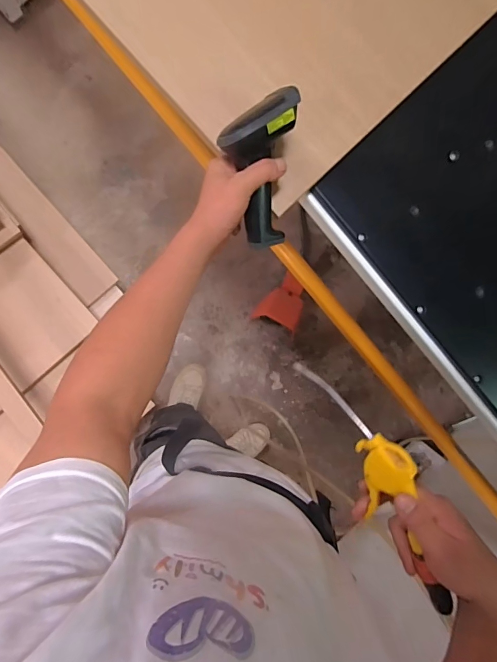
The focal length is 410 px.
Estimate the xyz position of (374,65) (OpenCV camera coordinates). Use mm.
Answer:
(157, -330, 561)

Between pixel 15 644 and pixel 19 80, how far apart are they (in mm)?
1544

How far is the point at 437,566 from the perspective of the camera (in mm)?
375

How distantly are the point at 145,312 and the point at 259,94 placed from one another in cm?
31.4

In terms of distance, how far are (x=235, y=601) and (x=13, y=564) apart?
0.128 m

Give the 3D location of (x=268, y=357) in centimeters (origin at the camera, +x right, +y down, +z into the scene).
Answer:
(6.7, 9.6, 143.1)

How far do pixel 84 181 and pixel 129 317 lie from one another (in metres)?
1.110

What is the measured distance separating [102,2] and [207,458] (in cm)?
55.7

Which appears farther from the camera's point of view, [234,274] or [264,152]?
[234,274]

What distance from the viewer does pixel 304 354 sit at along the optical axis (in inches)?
56.91

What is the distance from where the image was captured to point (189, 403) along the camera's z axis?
1332mm

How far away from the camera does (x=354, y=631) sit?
0.299 m

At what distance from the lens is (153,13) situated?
51.9cm

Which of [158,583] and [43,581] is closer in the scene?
[43,581]

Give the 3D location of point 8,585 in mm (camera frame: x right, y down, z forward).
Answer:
(-117, 124, 185)

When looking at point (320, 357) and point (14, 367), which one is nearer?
point (14, 367)

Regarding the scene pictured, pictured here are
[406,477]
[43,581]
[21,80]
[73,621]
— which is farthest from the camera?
[21,80]

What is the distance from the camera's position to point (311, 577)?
0.323 m

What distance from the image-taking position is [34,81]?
1287mm

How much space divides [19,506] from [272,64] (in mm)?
550

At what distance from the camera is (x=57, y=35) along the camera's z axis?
4.154 feet

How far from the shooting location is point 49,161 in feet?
4.295

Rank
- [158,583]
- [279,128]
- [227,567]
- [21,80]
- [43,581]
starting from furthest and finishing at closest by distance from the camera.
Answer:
[21,80]
[279,128]
[227,567]
[158,583]
[43,581]
